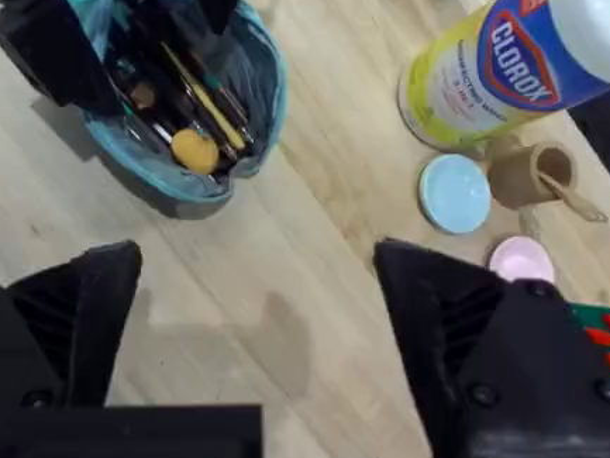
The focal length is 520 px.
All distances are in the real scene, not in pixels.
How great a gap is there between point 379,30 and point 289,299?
289 millimetres

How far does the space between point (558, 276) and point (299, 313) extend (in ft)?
0.989

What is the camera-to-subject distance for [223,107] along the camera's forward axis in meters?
0.424

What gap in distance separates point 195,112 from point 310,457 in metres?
0.312

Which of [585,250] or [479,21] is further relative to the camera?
[585,250]

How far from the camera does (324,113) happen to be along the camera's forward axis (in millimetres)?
497

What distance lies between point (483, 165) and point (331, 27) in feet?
0.704

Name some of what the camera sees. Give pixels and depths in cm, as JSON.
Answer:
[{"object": "small pale blue disc", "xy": [455, 195], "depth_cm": 52.9}, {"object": "yellow Clorox canister", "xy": [502, 64], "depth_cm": 40.2}]

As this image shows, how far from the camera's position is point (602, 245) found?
612mm

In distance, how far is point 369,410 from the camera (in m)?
0.481

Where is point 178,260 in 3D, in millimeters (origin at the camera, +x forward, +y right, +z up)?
(429, -108, -26)

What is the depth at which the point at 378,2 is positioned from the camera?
1.757 ft

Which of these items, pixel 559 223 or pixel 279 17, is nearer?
pixel 279 17

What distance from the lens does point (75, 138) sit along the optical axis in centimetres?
40.7

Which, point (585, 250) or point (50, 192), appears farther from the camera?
point (585, 250)

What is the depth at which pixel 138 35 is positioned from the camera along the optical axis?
0.396m

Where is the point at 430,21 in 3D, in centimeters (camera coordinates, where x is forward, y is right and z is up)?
(55.7, 13.1, 22.0)

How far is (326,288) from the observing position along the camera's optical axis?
478 millimetres
